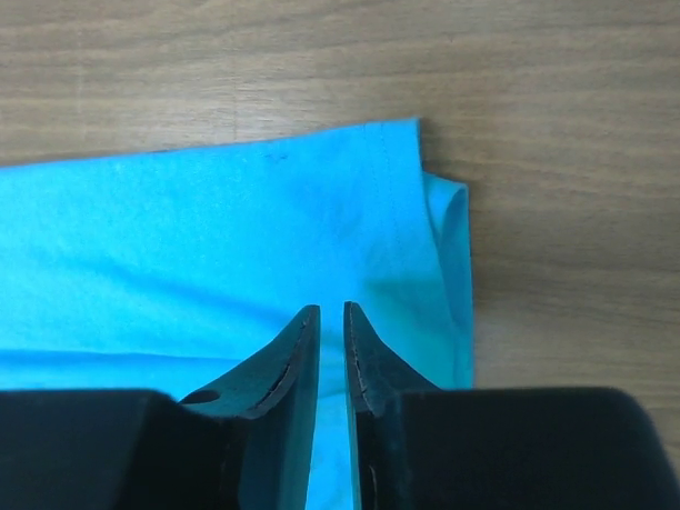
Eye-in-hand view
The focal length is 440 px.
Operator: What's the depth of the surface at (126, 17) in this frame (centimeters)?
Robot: around 17.4 cm
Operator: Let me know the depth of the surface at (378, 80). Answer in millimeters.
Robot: around 157 mm
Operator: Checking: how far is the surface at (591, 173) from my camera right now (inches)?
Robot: around 5.8 in
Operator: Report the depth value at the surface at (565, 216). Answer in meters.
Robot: around 0.153 m
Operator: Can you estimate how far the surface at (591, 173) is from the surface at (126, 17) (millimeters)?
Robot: around 185 mm
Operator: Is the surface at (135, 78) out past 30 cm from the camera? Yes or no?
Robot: no
